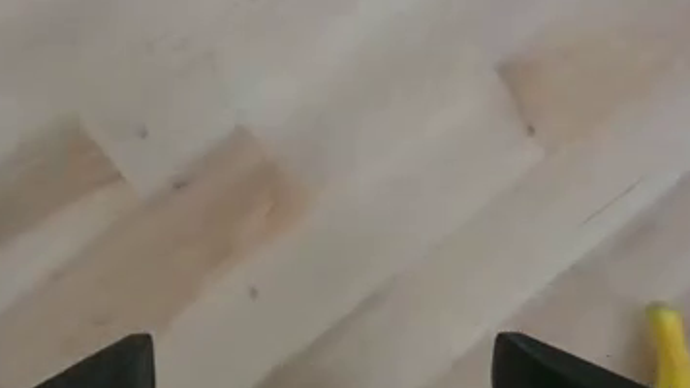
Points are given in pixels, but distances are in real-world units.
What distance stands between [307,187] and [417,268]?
0.057 metres

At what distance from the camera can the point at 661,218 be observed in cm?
28.6

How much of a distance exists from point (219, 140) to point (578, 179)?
149 millimetres

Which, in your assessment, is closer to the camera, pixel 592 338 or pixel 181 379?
pixel 181 379

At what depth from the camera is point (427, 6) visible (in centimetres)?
25.2

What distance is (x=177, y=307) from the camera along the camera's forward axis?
235 mm

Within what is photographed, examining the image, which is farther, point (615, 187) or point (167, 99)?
point (615, 187)

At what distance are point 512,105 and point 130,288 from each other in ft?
0.548

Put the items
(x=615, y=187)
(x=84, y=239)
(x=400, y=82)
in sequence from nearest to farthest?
(x=84, y=239) < (x=400, y=82) < (x=615, y=187)

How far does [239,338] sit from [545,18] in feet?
0.574

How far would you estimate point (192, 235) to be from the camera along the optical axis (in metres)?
0.234

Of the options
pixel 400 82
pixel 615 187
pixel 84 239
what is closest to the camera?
pixel 84 239

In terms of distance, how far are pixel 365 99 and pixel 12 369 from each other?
0.559 feet

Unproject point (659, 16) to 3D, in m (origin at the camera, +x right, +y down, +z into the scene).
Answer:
(0.126, -0.071, 0.277)

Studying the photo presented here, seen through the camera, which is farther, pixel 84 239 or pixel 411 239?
pixel 411 239

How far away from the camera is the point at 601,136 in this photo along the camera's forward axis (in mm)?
276

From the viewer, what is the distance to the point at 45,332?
22.3cm

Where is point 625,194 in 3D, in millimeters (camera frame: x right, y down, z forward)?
(117, 1, 281)

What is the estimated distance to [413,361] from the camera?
0.864 ft

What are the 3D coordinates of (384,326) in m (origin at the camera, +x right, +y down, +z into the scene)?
(0.016, 0.055, 0.259)

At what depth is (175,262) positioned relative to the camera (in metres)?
0.233

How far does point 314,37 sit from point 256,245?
81mm

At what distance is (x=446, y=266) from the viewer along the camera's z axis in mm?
264
